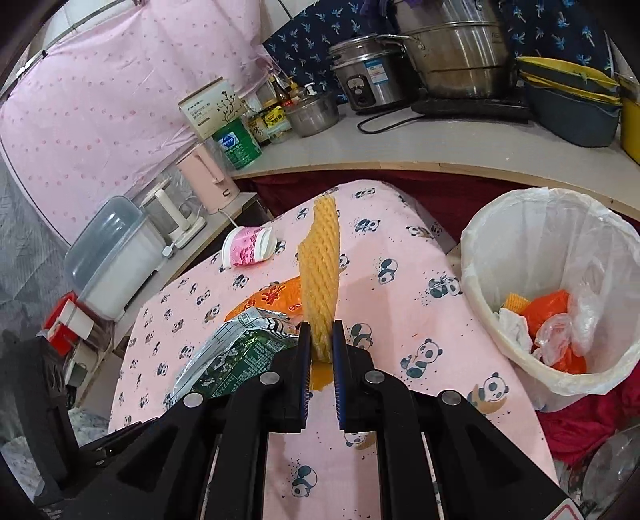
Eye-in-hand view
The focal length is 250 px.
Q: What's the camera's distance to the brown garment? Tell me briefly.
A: I don't see the brown garment anywhere in the frame.
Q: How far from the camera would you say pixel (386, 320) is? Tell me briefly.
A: The camera is 22.8 cm from pixel (386, 320).
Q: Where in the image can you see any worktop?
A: (399, 305)
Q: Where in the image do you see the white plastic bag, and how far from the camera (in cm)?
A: (500, 223), 24.6 cm
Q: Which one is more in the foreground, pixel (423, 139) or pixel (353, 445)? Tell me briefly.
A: Pixel (353, 445), I think.
